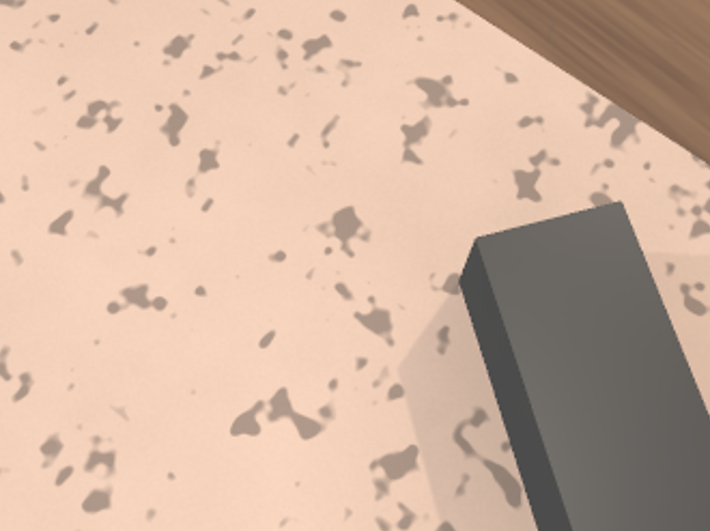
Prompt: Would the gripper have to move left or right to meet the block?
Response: right

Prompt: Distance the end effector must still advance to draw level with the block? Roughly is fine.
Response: 3 cm

